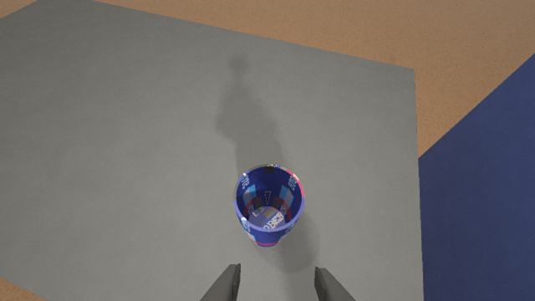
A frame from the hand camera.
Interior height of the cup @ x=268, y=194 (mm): 139 millimetres
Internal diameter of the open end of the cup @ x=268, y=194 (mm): 87 millimetres
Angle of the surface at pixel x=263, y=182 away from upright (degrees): 3 deg
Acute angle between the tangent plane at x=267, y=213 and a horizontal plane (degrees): 0 deg
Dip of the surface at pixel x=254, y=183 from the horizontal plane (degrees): 88 deg
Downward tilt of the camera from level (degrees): 56 deg
